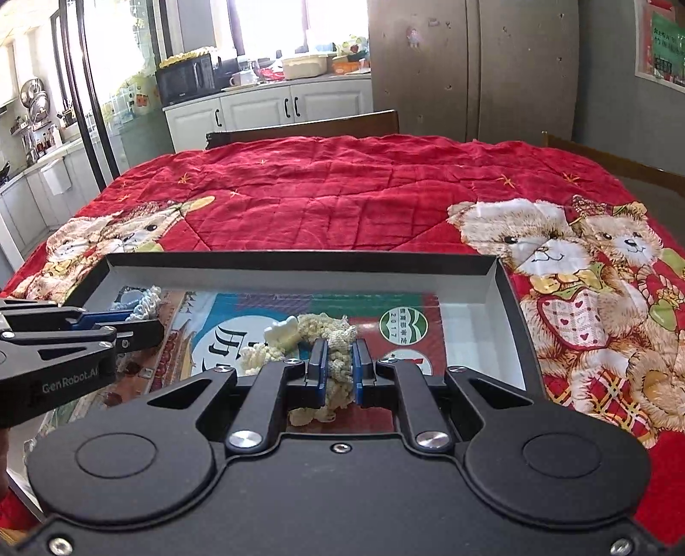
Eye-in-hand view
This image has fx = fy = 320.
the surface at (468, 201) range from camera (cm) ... 31.9
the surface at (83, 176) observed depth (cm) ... 183.4
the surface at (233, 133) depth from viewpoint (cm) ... 68.5
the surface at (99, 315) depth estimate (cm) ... 15.8
